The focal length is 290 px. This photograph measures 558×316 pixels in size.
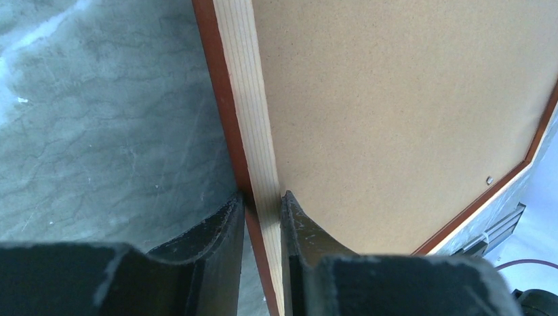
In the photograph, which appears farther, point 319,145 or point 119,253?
point 319,145

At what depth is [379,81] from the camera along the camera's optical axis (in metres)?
0.167

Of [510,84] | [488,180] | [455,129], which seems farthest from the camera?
[488,180]

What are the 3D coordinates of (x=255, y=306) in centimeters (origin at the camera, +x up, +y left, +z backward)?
(-6.0, 0.9, -11.8)

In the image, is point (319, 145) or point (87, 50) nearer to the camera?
point (87, 50)

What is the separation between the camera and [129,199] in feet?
0.389

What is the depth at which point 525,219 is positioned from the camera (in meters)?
0.627

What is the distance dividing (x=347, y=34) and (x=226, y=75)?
0.067 m

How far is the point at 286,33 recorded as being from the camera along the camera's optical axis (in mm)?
123

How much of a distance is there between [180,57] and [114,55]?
0.072ft

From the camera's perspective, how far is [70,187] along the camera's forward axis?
0.104m

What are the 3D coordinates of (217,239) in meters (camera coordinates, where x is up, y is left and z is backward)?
(-0.024, 0.018, -0.085)

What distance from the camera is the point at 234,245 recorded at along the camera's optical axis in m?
0.079

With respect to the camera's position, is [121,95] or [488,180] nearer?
[121,95]

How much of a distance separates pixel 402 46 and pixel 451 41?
0.052 metres

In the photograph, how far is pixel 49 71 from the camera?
0.290ft

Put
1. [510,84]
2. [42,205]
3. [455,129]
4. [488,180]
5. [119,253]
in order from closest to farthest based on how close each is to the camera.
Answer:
[119,253]
[42,205]
[455,129]
[510,84]
[488,180]

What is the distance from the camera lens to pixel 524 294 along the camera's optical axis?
40.6 cm

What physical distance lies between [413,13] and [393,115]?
5.9 centimetres

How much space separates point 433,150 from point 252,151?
0.177 metres

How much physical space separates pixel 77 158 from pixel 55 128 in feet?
0.041

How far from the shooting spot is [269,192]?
0.468ft

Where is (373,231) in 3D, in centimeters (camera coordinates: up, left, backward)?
(-5.9, -7.6, -23.5)
